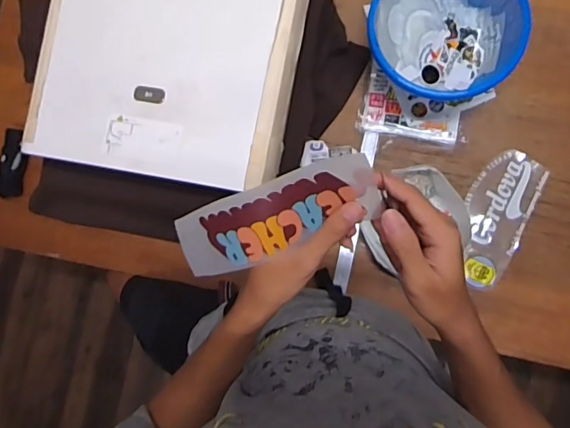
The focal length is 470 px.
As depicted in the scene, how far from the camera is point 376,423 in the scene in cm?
36.9

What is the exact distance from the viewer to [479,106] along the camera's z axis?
0.808 meters

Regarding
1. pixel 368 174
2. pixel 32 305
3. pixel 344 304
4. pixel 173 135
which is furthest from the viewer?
pixel 32 305

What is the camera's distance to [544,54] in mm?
815

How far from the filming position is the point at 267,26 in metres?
0.691

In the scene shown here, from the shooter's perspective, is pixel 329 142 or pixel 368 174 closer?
pixel 368 174

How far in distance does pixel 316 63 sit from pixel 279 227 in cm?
52.2

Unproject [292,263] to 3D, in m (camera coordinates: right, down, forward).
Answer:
(0.006, 0.040, 0.378)

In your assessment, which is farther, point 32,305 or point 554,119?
point 32,305

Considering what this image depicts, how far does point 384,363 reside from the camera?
460mm

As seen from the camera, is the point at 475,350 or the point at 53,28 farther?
the point at 53,28

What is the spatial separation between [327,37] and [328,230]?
1.846ft

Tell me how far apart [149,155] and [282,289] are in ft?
1.330

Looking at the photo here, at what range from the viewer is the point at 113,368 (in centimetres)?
163.8

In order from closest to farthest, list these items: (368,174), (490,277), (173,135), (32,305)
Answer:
(368,174) → (173,135) → (490,277) → (32,305)

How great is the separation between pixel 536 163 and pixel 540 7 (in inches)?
10.89

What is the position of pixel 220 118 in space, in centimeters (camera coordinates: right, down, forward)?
(-9.6, -14.2, 69.2)

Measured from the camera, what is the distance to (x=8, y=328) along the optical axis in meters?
1.654

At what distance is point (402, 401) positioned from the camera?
15.32 inches

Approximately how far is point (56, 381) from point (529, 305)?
1525mm

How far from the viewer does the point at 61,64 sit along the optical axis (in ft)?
2.388

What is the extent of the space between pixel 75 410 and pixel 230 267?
154.0cm

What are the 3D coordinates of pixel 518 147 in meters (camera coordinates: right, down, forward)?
(0.405, -0.115, 0.810)
